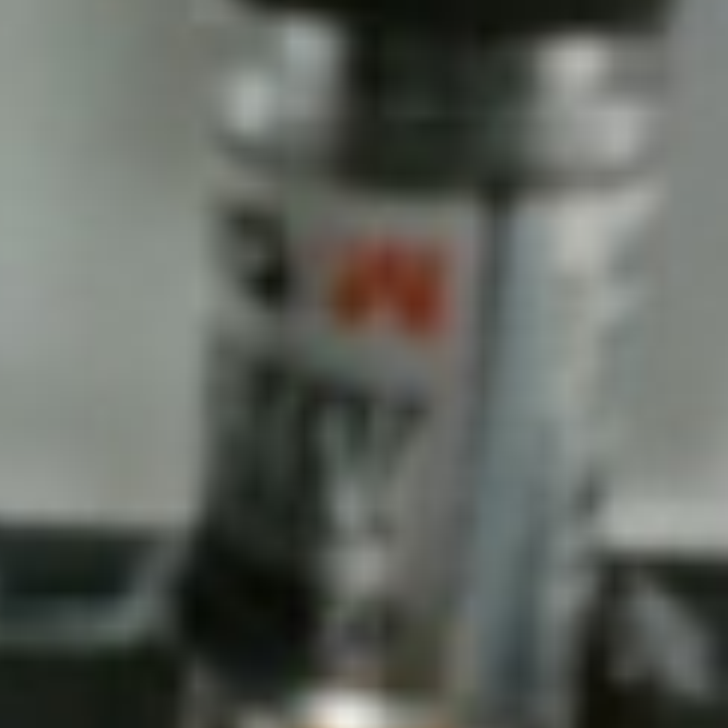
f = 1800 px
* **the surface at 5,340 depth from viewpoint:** 8.0 centimetres
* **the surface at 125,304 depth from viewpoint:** 7.9 centimetres
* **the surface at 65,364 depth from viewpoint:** 8.1 centimetres
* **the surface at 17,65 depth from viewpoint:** 7.4 centimetres
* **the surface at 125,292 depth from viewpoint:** 7.9 centimetres
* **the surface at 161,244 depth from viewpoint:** 7.8 centimetres
